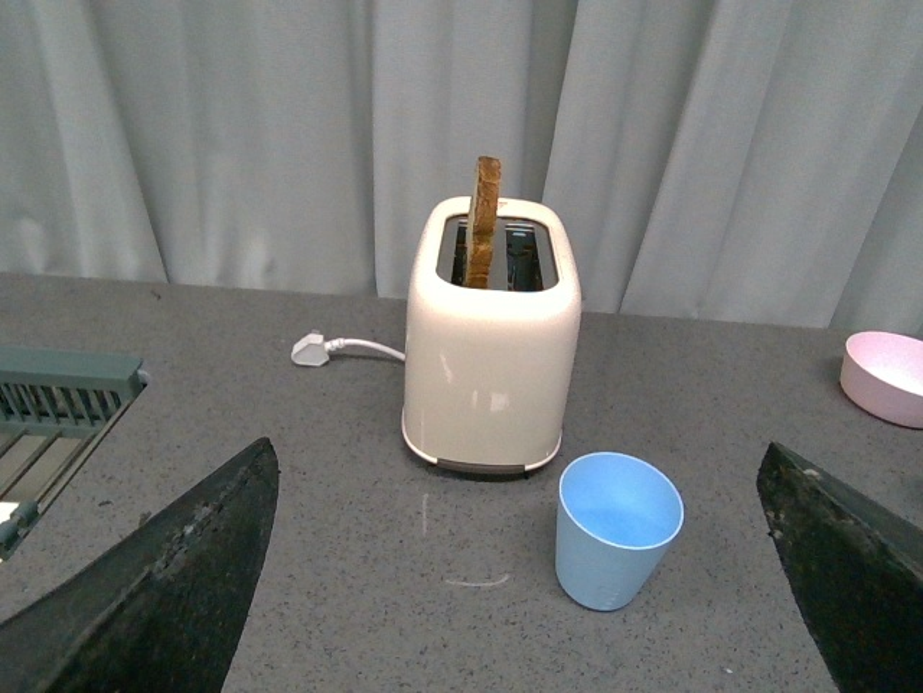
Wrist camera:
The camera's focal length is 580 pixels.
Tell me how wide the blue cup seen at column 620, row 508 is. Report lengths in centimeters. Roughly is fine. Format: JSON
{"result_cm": 7}
